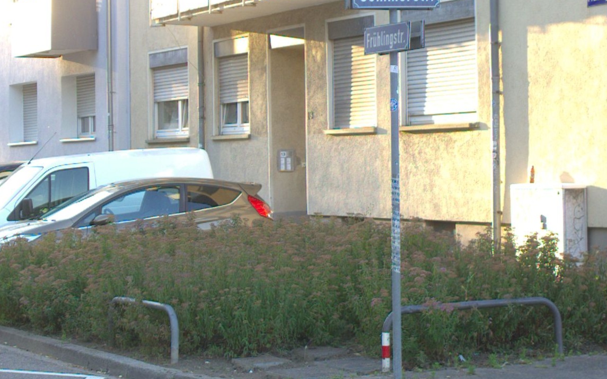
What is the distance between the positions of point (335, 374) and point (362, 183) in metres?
12.6

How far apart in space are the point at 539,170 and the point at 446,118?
106 inches

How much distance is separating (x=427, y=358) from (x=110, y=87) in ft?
77.4

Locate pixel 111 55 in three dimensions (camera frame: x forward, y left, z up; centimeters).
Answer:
(3589, 380, 265)

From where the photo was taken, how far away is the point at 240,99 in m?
30.7

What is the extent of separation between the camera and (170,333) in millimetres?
14920

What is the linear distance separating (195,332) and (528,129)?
27.2ft

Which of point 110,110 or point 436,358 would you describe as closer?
point 436,358

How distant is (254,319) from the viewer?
48.5 ft

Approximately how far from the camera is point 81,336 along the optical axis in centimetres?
1623

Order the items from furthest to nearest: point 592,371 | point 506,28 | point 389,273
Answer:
point 506,28, point 389,273, point 592,371

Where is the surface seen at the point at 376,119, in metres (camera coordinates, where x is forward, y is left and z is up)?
(25.95, -1.04, 1.00)

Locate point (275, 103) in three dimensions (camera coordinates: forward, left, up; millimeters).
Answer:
(28935, 449, 1371)

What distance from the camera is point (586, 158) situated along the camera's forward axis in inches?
824

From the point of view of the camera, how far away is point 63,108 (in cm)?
3890

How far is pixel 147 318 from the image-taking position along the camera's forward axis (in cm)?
1522

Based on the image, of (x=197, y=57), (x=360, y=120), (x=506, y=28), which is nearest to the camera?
(x=506, y=28)

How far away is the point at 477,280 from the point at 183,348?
2.54 metres

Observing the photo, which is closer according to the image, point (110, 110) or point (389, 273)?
point (389, 273)

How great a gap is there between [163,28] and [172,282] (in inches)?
742

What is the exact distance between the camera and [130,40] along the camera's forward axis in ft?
114

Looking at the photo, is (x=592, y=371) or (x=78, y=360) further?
(x=78, y=360)

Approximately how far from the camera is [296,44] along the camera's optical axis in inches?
1122
